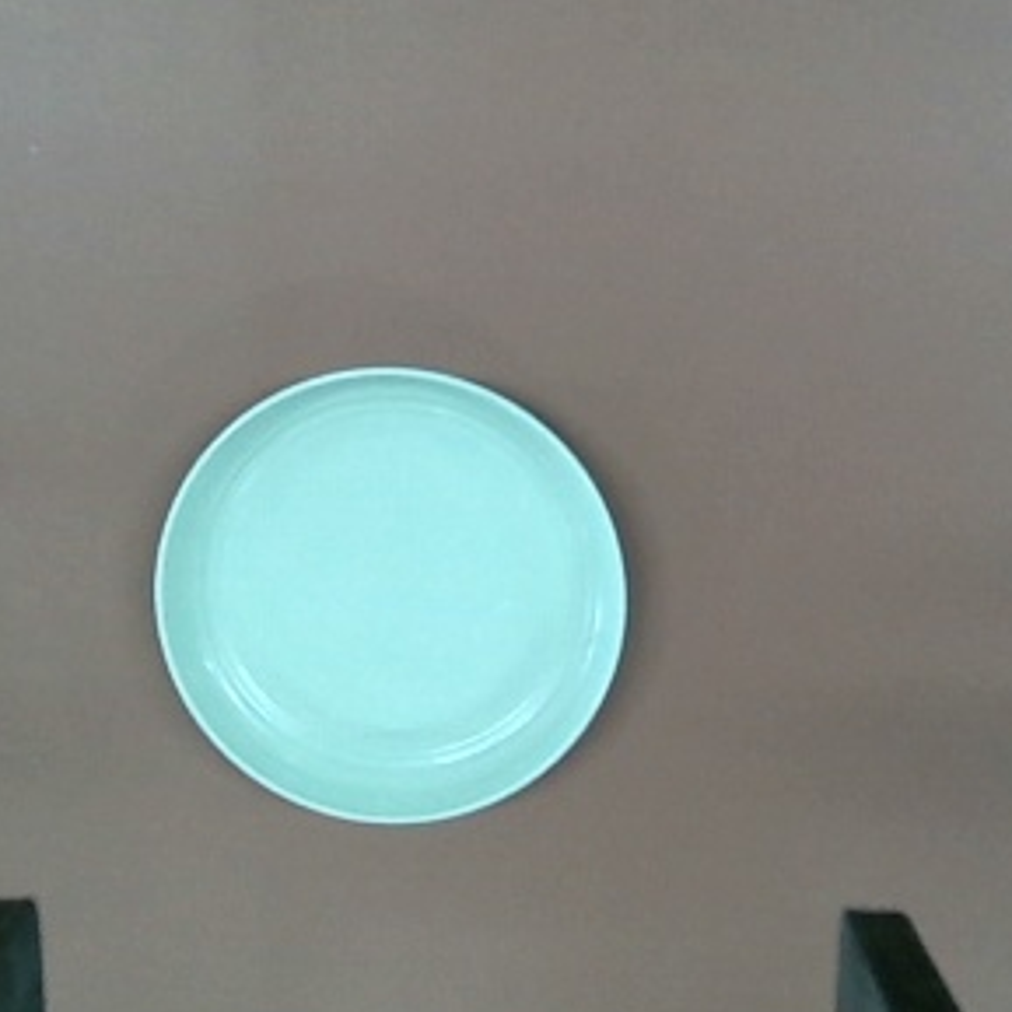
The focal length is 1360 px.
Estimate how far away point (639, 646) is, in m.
0.596
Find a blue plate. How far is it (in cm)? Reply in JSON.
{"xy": [386, 597], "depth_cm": 59.1}
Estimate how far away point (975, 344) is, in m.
0.572
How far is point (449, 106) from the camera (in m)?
0.560
